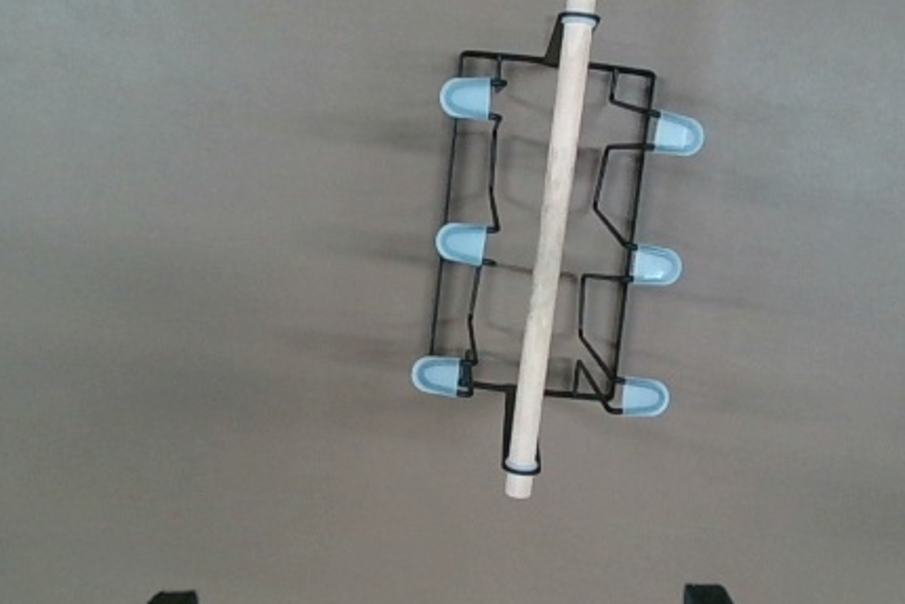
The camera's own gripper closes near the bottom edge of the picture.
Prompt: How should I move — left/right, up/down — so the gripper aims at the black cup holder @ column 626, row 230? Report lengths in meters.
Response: right 0.099, up 0.070

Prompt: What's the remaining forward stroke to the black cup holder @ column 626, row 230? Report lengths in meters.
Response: 0.408

